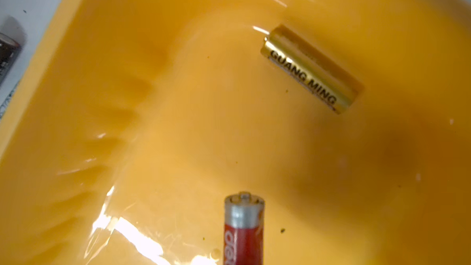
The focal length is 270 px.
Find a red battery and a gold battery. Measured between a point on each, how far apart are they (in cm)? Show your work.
Red battery: at (243, 254), depth: about 8.2 cm
Gold battery: at (310, 68), depth: about 12.0 cm
Offset across the image: about 7.0 cm
Depth offset = 12.0 - 8.2 = 3.8 cm
Straight-line distance = sqrt(offset across the image^2 + depth offset^2) = sqrt(7.0^2 + 3.8^2) = 8.0 cm
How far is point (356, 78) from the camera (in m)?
0.13
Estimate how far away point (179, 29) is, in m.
0.12
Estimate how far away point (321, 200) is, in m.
0.14
